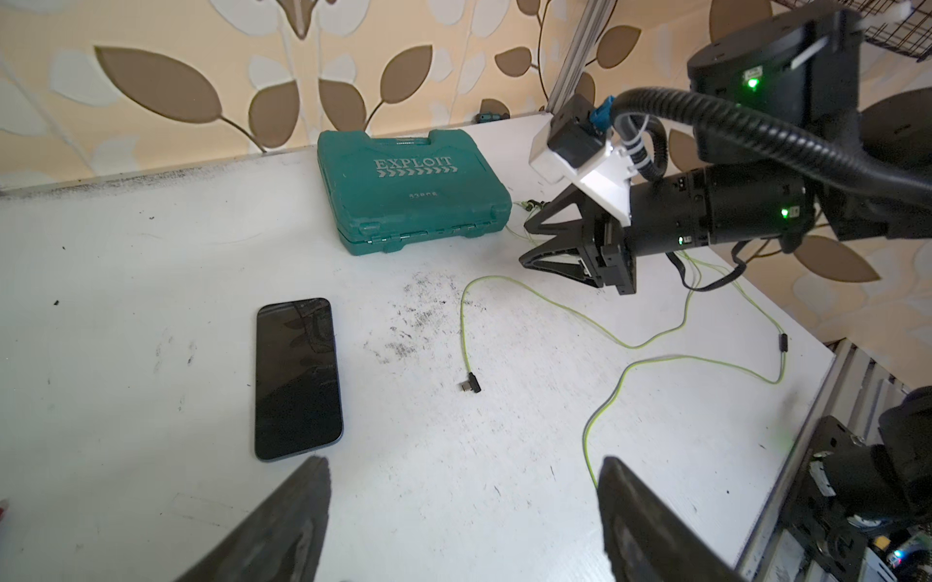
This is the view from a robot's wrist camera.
Could you tell me how long the phone is in the real world? Give it in m.
Answer:
0.14
distance camera the phone
Give it in m.
Answer:
0.30
